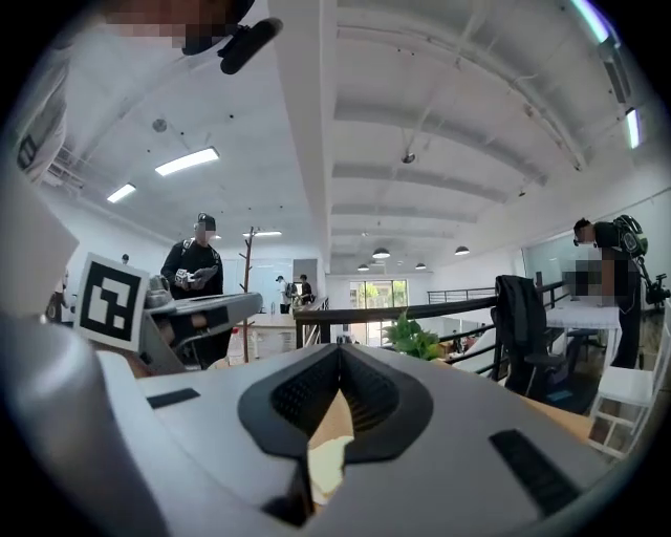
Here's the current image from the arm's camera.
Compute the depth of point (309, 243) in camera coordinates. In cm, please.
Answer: 582 cm
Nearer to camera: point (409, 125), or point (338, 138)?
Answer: point (409, 125)
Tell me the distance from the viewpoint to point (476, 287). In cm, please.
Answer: 509 cm
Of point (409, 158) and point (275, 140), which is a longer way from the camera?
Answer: point (275, 140)
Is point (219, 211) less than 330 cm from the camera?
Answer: no
